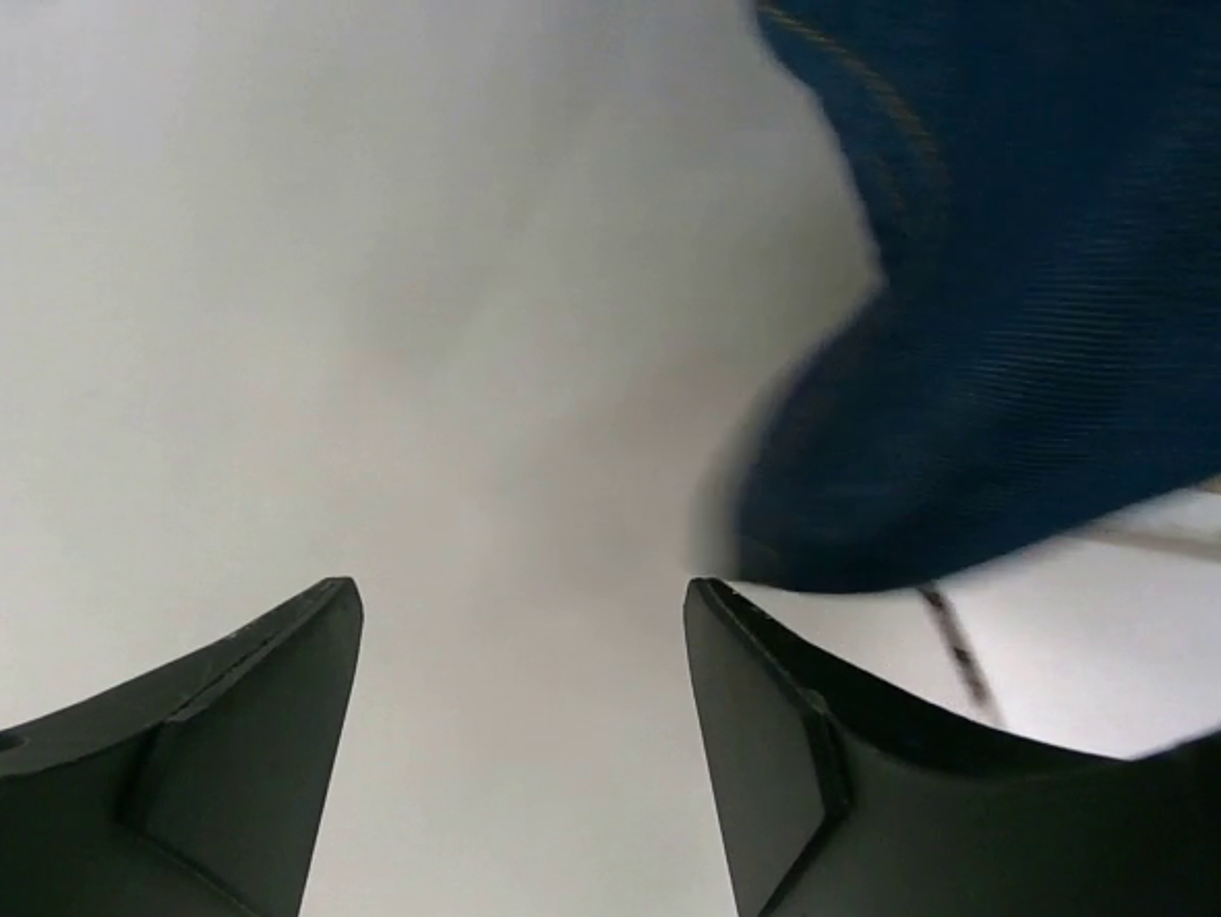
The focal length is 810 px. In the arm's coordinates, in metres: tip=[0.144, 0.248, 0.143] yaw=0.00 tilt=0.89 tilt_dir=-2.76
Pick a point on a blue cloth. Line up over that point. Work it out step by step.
Blue cloth: pixel (942, 92)
Going straight down, the gripper lands at: (914, 265)
Offset right in the image ≈ -0.015 m (measured parallel to the ground, though from here the point appears right of the landing spot)
Offset up in the image ≈ 0.032 m
Image right, in the arm's axes = (cos(yaw), sin(yaw)) = (cos(0.00), sin(0.00)) = (1.000, 0.000)
Image up, in the arm's axes = (-sin(yaw), cos(yaw)) = (0.000, 1.000)
Move = offset right * image right + offset up * image up = -0.015 * (1.000, 0.000) + 0.032 * (0.000, 1.000) = (-0.015, 0.032) m
Goal = tip + move = (0.144, 0.248) + (-0.015, 0.032) = (0.129, 0.280) m
Length of the move = sqrt((-0.015)^2 + 0.032^2) = 0.035 m
Lined up before moving (within 0.02 m)? 0.035 >= 0.02, so no
